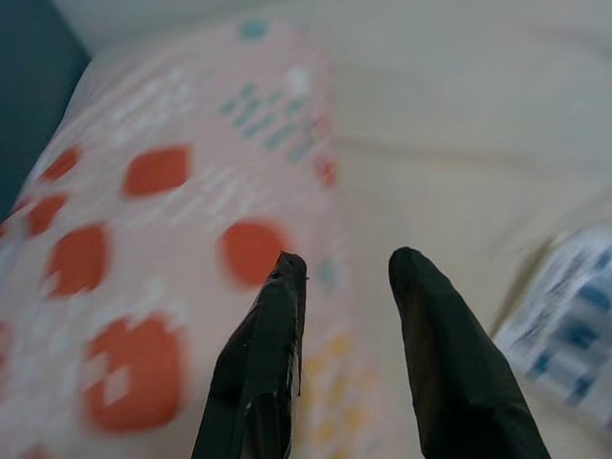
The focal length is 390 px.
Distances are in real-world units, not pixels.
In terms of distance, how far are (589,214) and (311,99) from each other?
312 mm

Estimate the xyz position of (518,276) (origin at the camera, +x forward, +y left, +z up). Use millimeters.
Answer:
(373, -201, -43)

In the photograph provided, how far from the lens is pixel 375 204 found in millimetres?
440

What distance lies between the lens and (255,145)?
329 mm

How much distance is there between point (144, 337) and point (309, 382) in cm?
10.5

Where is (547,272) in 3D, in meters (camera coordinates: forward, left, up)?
(0.342, -0.210, -0.035)

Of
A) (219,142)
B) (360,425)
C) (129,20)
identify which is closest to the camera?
(360,425)

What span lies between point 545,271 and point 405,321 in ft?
1.029

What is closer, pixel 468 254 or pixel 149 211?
pixel 149 211

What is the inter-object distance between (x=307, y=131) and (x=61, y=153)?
230mm

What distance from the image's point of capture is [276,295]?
0.270 ft

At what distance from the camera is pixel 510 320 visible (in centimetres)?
35.1

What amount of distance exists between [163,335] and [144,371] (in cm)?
2.2

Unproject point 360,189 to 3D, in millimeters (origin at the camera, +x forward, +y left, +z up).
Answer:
(454, -58, 50)

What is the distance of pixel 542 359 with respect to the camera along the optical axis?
1.053 ft

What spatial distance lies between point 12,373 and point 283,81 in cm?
33.0

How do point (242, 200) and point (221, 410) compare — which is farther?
point (242, 200)

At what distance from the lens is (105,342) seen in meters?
0.232

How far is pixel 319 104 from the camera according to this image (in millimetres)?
426

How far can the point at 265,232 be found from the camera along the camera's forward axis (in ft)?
0.932

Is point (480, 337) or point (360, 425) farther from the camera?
point (360, 425)

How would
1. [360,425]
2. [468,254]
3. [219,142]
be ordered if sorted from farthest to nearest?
[468,254]
[219,142]
[360,425]

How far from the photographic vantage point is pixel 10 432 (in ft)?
0.731
